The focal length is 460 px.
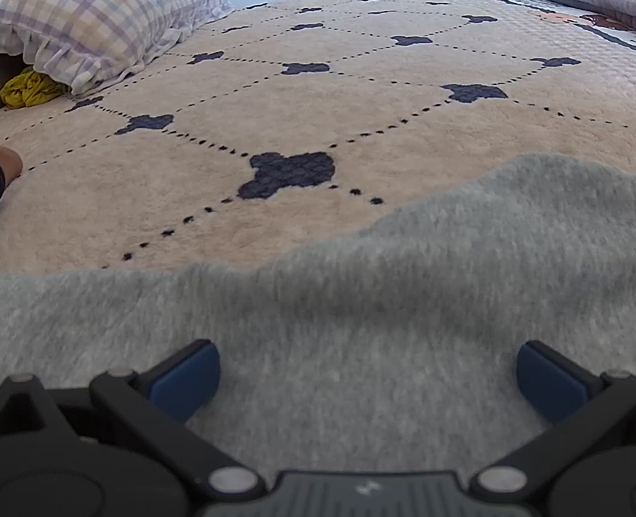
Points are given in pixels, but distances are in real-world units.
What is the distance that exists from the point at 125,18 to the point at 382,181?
2.051 ft

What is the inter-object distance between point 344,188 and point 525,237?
0.372 feet

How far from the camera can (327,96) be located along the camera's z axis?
40.7cm

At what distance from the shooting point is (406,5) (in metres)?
0.92

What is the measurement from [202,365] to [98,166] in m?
0.28

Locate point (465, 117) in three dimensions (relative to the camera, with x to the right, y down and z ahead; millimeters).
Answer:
(111, -108, 326)

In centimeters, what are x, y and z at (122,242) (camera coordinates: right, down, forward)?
(-11.1, -0.8, 24.4)

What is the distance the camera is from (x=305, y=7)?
39.13 inches

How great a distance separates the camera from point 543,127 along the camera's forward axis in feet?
0.98

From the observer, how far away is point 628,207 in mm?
165

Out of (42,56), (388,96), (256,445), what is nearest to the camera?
(256,445)

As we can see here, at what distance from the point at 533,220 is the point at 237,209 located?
154 millimetres

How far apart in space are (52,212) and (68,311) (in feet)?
0.57

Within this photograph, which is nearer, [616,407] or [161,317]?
[616,407]

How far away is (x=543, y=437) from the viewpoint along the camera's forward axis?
66mm

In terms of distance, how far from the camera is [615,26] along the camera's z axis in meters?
0.68

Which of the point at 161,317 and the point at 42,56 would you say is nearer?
the point at 161,317

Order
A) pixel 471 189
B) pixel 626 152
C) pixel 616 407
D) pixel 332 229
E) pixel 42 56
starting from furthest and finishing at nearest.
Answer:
pixel 42 56, pixel 626 152, pixel 332 229, pixel 471 189, pixel 616 407

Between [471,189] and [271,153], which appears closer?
[471,189]

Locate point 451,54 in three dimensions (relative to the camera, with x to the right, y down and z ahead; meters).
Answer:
(0.165, -0.258, 0.523)

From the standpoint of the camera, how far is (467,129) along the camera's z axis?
30.5 cm

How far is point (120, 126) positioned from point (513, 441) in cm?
44.6

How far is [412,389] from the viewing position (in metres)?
0.13
